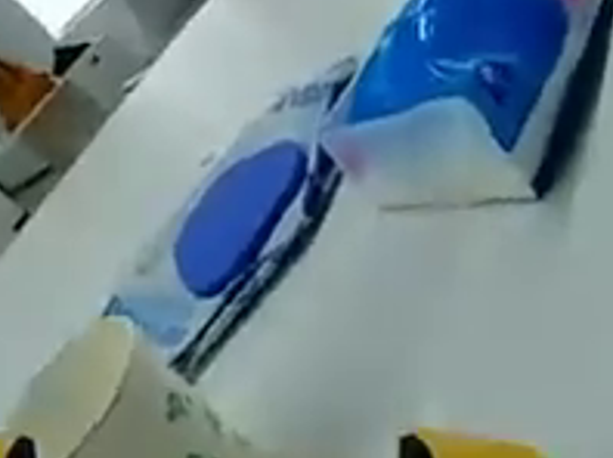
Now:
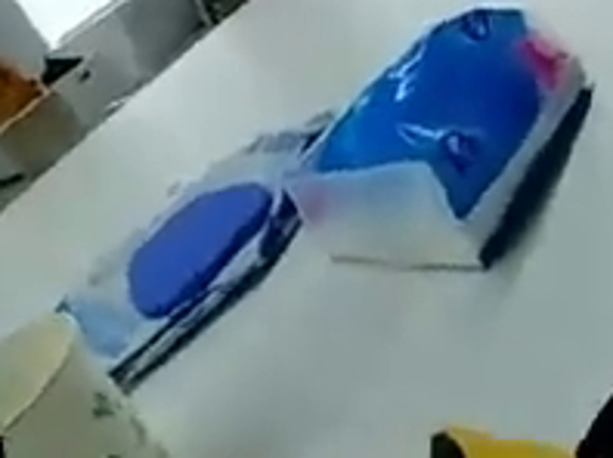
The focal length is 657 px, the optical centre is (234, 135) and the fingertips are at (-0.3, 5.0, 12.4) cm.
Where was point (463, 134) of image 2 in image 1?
[495, 61]
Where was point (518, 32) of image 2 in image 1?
out of view
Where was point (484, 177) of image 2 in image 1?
[524, 103]
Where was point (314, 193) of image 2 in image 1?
[351, 144]
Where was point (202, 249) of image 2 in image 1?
[246, 218]
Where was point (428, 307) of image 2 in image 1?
[486, 247]
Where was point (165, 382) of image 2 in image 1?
[230, 361]
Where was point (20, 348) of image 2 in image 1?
[80, 362]
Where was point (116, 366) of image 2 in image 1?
[177, 354]
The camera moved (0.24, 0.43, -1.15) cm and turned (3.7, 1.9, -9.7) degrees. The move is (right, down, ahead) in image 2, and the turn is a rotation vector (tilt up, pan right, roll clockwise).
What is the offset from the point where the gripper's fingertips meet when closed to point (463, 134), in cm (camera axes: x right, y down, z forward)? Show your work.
Same point in image 1: (495, 61)
Lens distortion: too large to triangulate
Depth: about 25.3 cm
Right of the camera: about 9.2 cm
Down from the camera: about 0.0 cm
Offset = (right, down, depth) - fingertips = (9.2, 0.0, 25.3) - (-0.3, 5.0, 12.4) = (9.5, -5.0, 12.9) cm
Would closing now pinch that exact spot? no
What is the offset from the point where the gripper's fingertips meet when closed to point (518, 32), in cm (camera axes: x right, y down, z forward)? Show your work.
Same point in image 1: out of view, so can't triangulate
Depth: about 30.8 cm
Right of the camera: about 14.4 cm
Down from the camera: about -5.2 cm
Offset = (right, down, depth) - fingertips = (14.4, -5.2, 30.8) - (-0.3, 5.0, 12.4) = (14.7, -10.2, 18.4) cm
Would closing now pinch that exact spot? no
